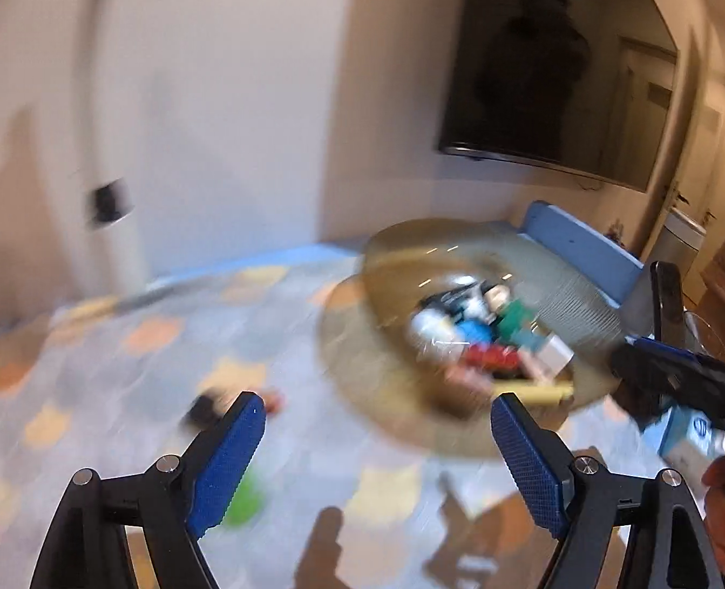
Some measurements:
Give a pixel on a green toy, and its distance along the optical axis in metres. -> (244, 497), 0.177 metres
